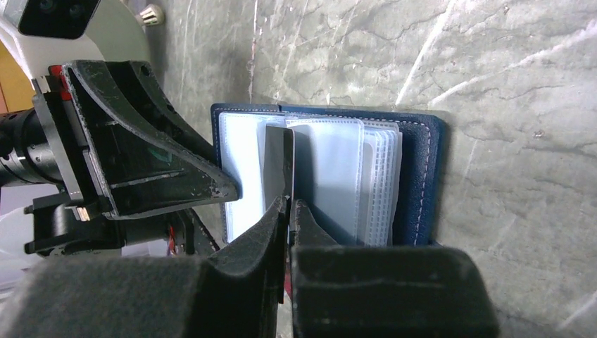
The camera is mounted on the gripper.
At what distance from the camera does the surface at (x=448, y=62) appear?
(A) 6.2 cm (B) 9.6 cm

B

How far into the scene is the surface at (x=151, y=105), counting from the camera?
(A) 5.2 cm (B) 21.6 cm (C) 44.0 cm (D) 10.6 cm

B

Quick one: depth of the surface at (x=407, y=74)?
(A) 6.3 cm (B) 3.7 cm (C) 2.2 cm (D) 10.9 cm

D

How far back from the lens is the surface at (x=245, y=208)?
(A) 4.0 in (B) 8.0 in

B

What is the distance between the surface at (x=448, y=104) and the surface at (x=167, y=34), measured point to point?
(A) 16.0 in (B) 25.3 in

A

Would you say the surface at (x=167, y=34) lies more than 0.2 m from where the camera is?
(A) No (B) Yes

B

